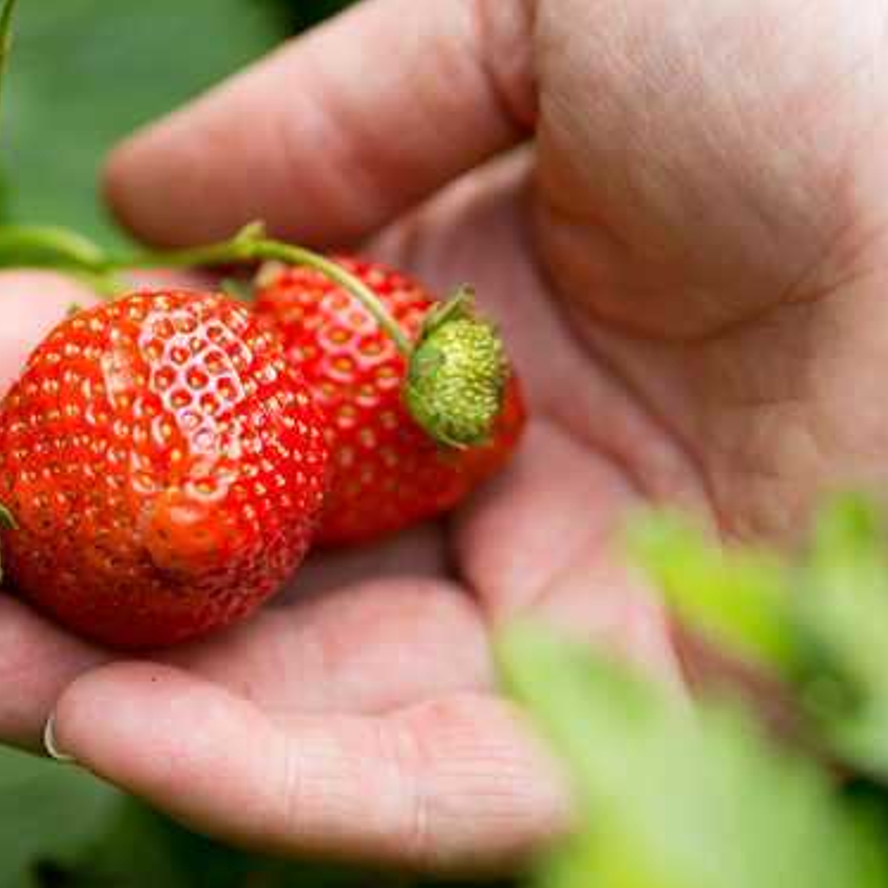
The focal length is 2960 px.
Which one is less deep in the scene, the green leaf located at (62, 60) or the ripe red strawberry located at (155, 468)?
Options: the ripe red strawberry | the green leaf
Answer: the ripe red strawberry
